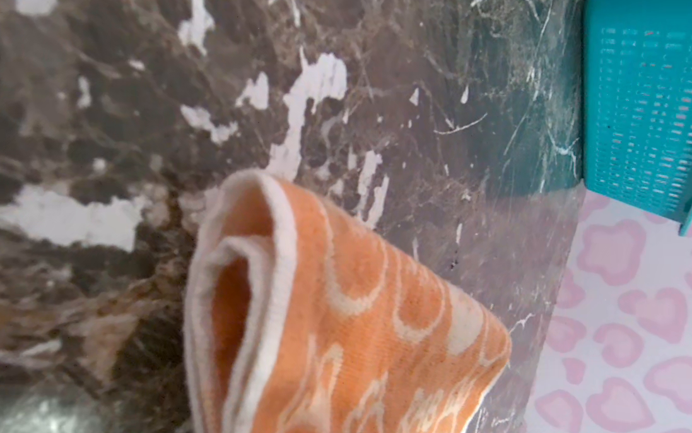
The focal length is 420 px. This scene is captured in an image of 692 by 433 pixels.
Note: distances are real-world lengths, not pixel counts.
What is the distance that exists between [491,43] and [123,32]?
0.660 ft

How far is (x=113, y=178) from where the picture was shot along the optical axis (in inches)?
3.06

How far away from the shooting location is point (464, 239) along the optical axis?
0.863ft

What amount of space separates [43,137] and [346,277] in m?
0.07

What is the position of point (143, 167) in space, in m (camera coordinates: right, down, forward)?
(-0.042, -0.009, 0.083)

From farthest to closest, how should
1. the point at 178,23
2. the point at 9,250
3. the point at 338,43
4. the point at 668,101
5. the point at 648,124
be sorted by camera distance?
1. the point at 648,124
2. the point at 668,101
3. the point at 338,43
4. the point at 178,23
5. the point at 9,250

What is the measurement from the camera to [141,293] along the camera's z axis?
8.5 centimetres

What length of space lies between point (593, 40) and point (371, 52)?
0.32m

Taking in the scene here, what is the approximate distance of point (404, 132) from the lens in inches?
6.99

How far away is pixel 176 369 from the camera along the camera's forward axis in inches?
3.76

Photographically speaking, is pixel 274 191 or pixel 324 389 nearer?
pixel 274 191

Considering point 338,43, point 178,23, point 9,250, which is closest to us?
point 9,250

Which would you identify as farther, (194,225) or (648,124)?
(648,124)

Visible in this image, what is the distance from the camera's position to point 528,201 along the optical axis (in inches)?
14.99

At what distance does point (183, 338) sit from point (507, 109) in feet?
0.80

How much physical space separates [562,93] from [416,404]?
0.30 metres

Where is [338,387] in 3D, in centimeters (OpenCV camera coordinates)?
(-0.3, 5.1, 13.1)

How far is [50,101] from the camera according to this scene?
67mm

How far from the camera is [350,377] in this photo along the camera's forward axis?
136mm

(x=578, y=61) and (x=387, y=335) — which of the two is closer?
(x=387, y=335)

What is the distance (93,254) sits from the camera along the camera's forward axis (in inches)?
2.97

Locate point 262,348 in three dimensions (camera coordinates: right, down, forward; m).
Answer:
(-0.017, 0.025, 0.082)

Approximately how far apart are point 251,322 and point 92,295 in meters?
0.03
